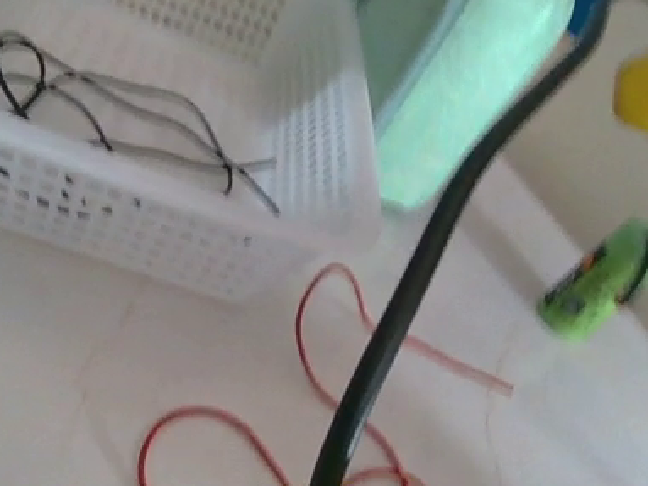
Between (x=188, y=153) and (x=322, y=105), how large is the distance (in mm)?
104

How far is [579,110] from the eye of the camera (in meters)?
0.78

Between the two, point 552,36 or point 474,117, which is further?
point 474,117

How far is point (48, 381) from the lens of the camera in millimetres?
322

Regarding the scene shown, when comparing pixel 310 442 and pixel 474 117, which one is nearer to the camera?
pixel 310 442

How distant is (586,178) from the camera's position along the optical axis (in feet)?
2.53

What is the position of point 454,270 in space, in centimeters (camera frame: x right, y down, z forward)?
(11.0, 2.3, 56.9)

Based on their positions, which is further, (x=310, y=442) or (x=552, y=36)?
(x=552, y=36)

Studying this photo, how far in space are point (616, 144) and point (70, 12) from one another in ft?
1.87

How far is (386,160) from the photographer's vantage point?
519mm

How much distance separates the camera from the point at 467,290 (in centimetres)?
55.7

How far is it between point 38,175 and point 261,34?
328 millimetres

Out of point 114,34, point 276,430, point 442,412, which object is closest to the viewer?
point 276,430

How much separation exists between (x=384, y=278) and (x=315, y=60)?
0.617ft

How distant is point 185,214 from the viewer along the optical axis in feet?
1.09

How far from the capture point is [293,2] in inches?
22.87

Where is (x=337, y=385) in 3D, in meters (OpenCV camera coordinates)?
(0.008, 0.089, 0.414)

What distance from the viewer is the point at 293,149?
0.49m

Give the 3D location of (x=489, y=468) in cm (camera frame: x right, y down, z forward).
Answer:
(10.8, 14.7, 43.0)

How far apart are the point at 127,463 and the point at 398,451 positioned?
167mm

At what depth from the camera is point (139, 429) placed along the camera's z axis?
0.33 metres

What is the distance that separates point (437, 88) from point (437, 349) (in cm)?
18.5

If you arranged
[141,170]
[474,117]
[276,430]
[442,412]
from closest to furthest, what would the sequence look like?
1. [141,170]
2. [276,430]
3. [442,412]
4. [474,117]
